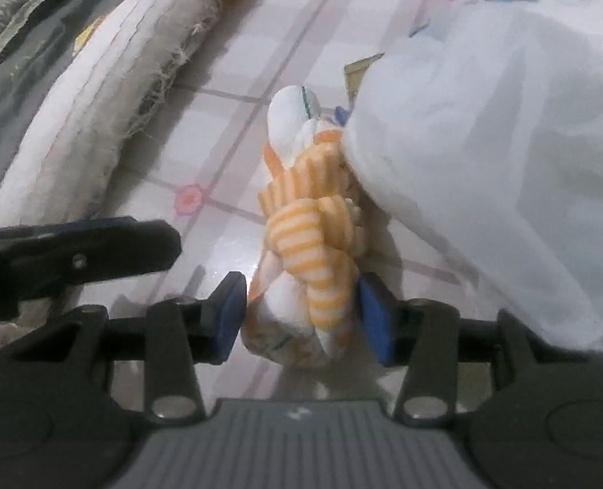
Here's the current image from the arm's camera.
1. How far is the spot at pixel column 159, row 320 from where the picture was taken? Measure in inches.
3.4
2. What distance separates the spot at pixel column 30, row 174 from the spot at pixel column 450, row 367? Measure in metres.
0.274
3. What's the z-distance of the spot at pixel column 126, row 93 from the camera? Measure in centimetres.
26.8
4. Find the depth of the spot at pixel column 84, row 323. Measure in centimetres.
8.1
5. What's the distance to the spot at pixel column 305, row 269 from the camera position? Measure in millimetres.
126
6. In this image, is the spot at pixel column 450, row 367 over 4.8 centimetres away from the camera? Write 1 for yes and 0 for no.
1
